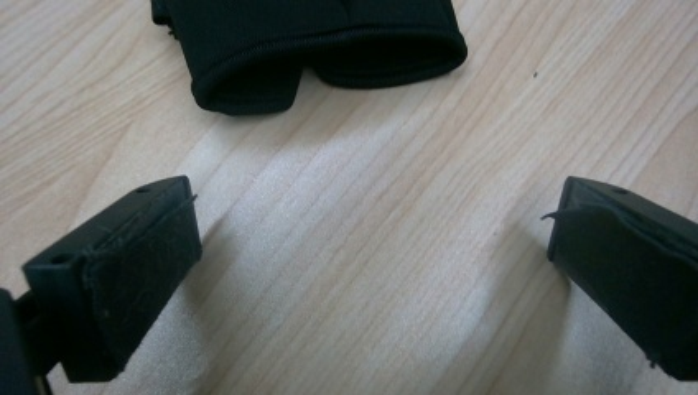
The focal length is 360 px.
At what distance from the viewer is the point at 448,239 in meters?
0.10

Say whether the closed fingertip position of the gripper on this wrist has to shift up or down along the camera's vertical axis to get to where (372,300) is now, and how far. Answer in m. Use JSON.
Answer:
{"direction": "down", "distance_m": 0.024}

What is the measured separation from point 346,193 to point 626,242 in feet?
0.21

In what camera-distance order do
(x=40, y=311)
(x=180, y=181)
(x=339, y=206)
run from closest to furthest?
(x=40, y=311) → (x=180, y=181) → (x=339, y=206)

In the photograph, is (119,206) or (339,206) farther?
(339,206)

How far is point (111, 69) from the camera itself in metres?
0.12

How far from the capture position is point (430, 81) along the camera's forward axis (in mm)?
117

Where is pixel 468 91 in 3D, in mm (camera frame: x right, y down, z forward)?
(39, -35, 116)

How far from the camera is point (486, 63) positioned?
12.0cm

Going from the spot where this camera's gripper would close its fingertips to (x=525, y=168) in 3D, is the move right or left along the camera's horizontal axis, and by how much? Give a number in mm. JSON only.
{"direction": "right", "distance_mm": 42}

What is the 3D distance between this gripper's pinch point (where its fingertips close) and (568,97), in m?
0.07

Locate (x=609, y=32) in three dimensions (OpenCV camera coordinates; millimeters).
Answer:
(93, -59, 126)

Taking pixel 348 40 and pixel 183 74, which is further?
pixel 183 74

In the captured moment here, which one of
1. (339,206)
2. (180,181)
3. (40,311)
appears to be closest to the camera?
(40,311)

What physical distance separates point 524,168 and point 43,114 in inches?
5.88

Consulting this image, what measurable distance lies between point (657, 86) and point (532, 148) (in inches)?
2.03

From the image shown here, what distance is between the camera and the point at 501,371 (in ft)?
0.28

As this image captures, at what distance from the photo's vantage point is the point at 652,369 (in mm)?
85

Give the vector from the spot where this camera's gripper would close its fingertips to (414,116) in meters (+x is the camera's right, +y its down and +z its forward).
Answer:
(0.010, -0.028, 0.000)

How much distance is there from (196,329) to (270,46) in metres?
0.07

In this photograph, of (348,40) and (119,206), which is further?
(348,40)

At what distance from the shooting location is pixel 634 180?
10.4 centimetres

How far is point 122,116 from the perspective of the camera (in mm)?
112

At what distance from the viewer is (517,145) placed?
0.11m

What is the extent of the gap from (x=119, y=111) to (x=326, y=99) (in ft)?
0.22

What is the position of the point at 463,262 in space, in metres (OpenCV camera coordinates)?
(0.030, 0.017, 0.095)

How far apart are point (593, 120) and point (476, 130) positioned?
3.8cm
